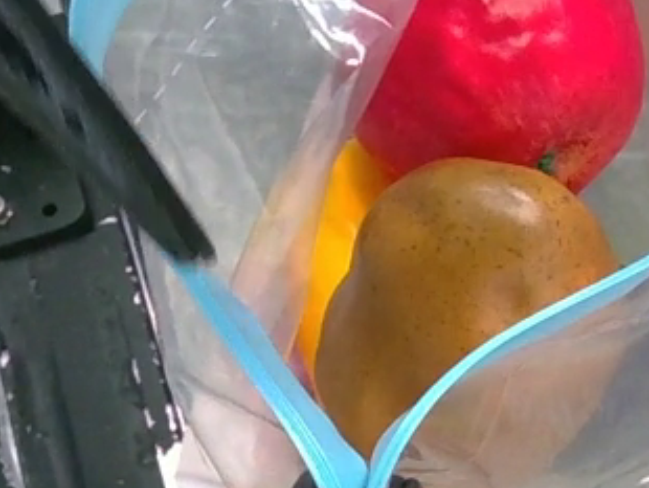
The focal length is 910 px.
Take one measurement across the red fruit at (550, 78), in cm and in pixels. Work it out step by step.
Actual size: about 6.1 cm
Endpoints: (410, 16), (638, 118)
Apparent size = sqrt((638 - 410)^2 + (118 - 16)^2) = 250 px
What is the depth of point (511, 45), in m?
0.20
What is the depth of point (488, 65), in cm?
20.0
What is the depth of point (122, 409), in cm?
35.7
